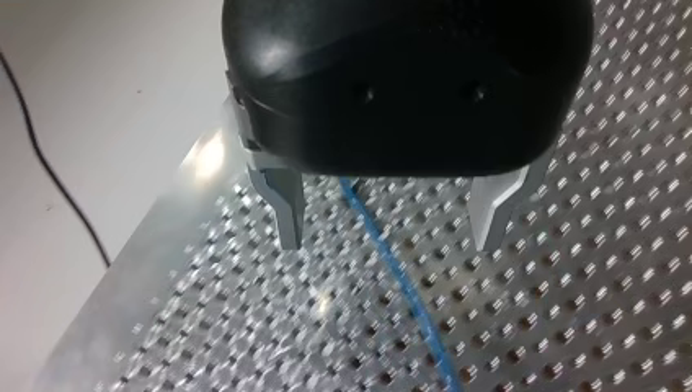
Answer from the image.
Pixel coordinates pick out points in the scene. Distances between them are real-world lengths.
the spot at 20,278 / the spot at 31,46 distance: 91 centimetres
the spot at 4,353 distance from viewpoint: 109 centimetres
the spot at 18,51 distance to camera: 167 centimetres
the spot at 642,293 depth value: 28 centimetres
the spot at 560,221 observed depth: 30 centimetres
